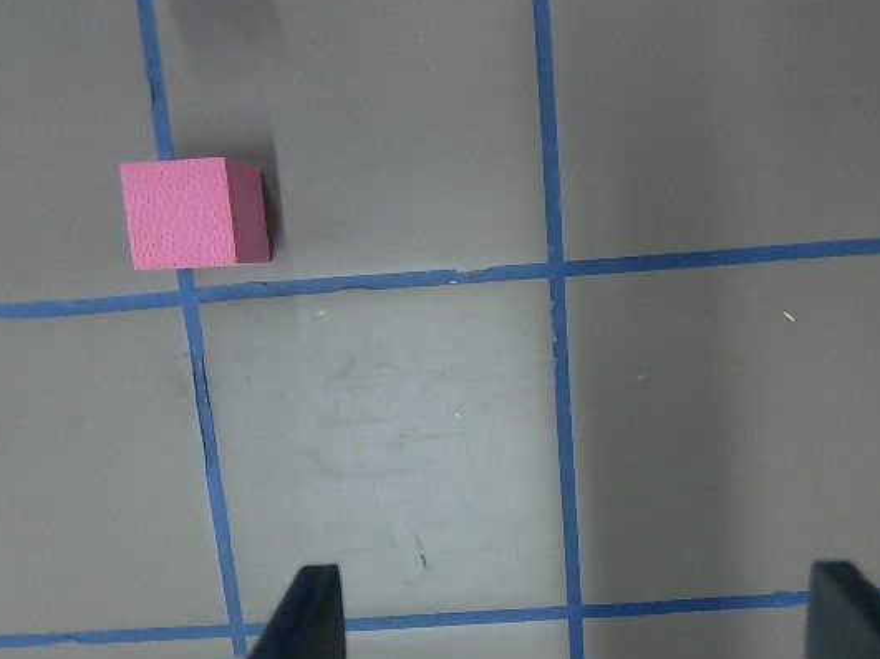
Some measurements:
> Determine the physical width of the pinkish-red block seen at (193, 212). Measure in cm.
8.1 centimetres
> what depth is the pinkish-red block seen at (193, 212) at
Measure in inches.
17.2 inches
